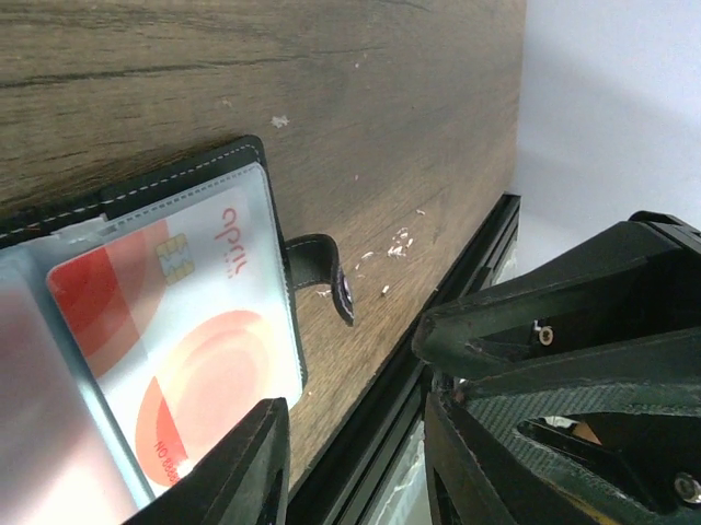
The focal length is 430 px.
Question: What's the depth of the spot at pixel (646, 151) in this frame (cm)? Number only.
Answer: 54

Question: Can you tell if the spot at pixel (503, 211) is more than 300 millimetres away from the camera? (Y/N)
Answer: Y

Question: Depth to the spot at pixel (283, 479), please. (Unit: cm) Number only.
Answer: 9

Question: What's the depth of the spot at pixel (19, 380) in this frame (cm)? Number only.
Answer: 8

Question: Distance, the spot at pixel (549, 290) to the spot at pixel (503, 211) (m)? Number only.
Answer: 0.50

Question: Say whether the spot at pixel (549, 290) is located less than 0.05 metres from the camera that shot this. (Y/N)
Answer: N

